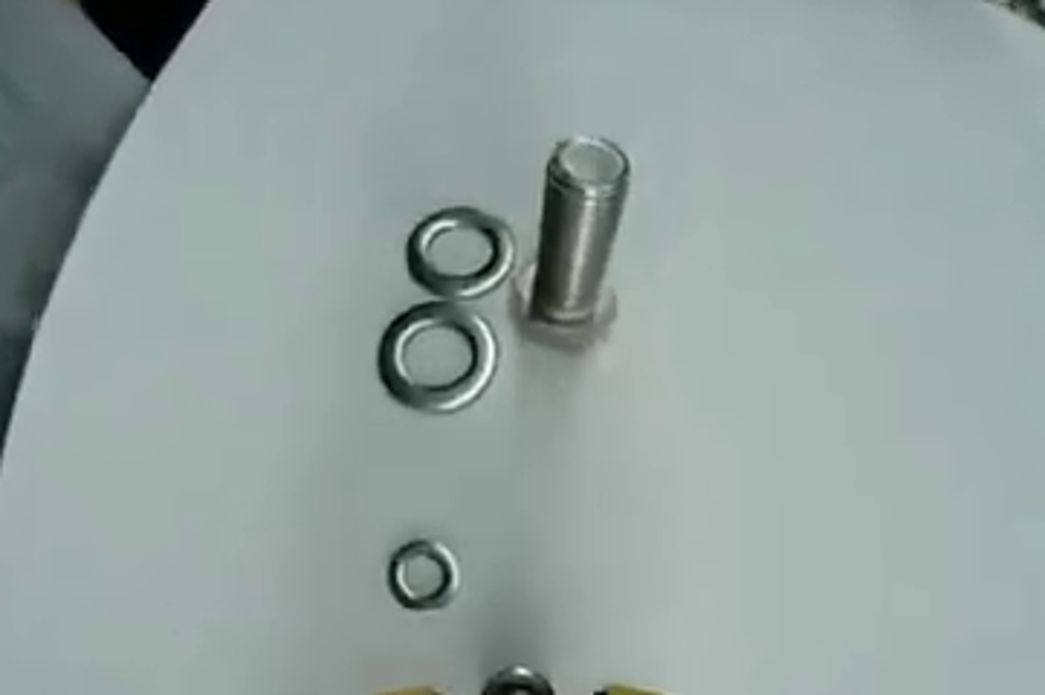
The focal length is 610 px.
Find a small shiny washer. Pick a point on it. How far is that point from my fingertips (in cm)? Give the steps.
Where the fingertips would meet: at (547, 672), depth ≈ 12.8 cm
Small shiny washer: at (450, 285), depth ≈ 19.6 cm
Forward = object depth - fingertip depth = 19.6 - 12.8 = 6.8 cm
Right of the fingertips ≈ -2.6 cm
Down from the fingertips ≈ -10.0 cm
Distance = sqrt(forward^2 + right^2 + down^2) = sqrt(6.8^2 + (-2.6)^2 + (-10.0)^2) = 12.4 cm
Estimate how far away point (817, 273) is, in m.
0.202
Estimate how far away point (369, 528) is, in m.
0.170
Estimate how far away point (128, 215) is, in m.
0.212
